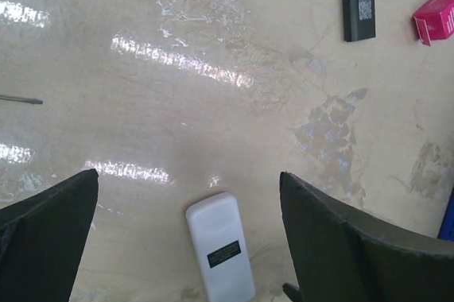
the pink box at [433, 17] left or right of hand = right
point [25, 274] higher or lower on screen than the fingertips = lower
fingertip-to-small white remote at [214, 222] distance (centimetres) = 17.5
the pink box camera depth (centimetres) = 36.6
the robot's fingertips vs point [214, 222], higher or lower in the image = higher
